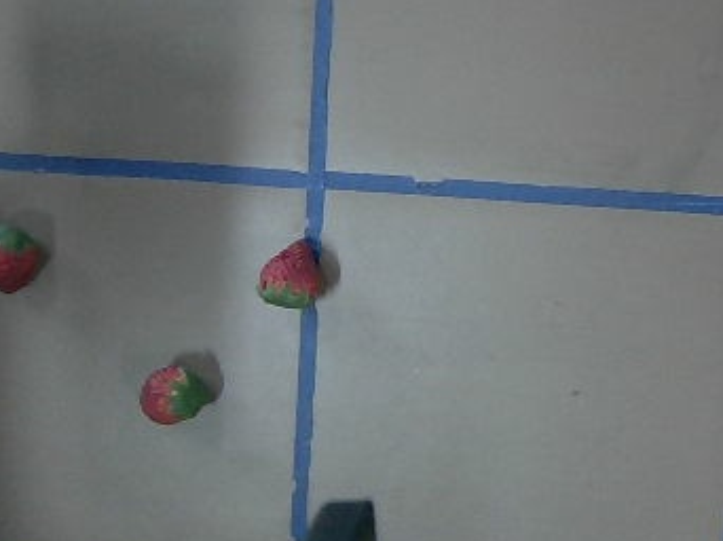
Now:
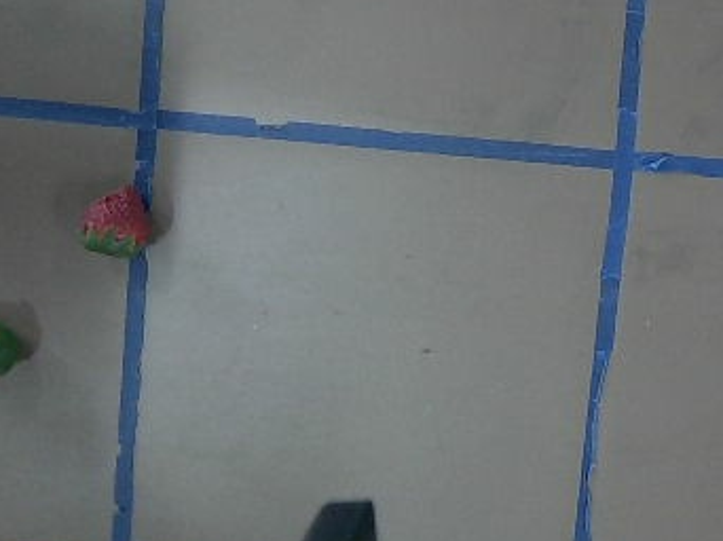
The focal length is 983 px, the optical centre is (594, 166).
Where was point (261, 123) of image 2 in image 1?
[418, 181]
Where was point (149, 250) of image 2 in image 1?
[319, 301]
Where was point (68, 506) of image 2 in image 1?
[250, 538]
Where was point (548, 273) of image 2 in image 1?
[691, 318]
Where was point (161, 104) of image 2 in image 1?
[328, 166]
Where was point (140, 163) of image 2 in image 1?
[310, 221]
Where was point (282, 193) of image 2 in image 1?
[438, 246]
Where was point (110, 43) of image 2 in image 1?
[281, 111]
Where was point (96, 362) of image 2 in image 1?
[273, 405]
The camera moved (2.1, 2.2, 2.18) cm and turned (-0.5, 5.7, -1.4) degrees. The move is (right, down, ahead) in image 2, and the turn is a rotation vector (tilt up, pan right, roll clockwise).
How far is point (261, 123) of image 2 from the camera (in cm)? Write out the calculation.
In image 1: (418, 181)
Lens distortion: small
Corrected for the turn = (418, 181) rotated by (0.5, -5.7, 1.4) degrees = (315, 167)
Disparity in x = 315 - 261 = 54 px
Pixels from centre = 315 - 594 = -279 px
Depth = (focal length · move right - pixels from centre · move ahead) / disparity = (983 · 2.1 - (-279) · 2.18) / 54 = (2064.3 - (-608.22)) / 54 = 2672.52 / 54 = 49.5 cm
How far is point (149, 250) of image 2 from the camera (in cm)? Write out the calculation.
In image 1: (319, 301)
Lens distortion: small
Corrected for the turn = (319, 301) rotated by (0.5, -5.7, 1.4) degrees = (207, 289)
Disparity in x = 207 - 149 = 58 px
Pixels from centre = 207 - 594 = -387 px
Depth = (focal length · move right - pixels from centre · move ahead) / disparity = (983 · 2.1 - (-387) · 2.18) / 58 = (2064.3 - (-843.66)) / 58 = 2907.96 / 58 = 50.1 cm
